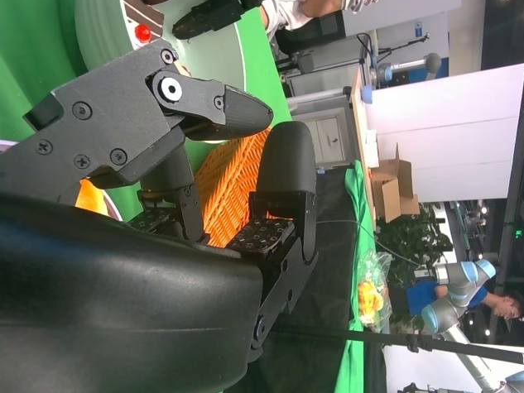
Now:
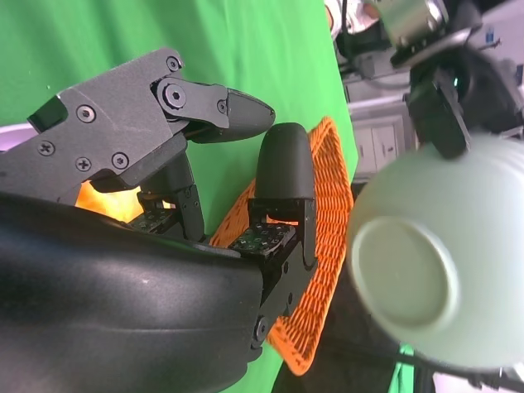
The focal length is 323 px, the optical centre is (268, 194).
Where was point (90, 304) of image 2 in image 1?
on the gripper
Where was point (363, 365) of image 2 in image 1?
[317, 345]
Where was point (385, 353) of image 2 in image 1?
[335, 332]
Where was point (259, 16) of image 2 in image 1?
hidden
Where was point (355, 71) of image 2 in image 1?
[295, 67]
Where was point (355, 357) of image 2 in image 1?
[309, 339]
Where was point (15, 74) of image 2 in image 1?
out of view
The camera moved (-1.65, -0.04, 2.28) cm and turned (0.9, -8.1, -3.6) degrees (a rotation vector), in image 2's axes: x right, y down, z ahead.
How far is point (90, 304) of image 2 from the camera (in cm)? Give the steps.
In image 1: it moves with the camera, so can't triangulate
Depth by eye ~ 6.4 cm
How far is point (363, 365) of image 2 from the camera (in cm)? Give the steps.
In image 1: (317, 345)
Lens distortion: small
Corrected for the turn = (317, 345) rotated by (-0.9, 8.1, 3.6) degrees = (355, 360)
Shift in x = 355 - 363 = -8 px, too small to triangulate
Depth by eye ~ 82.9 cm
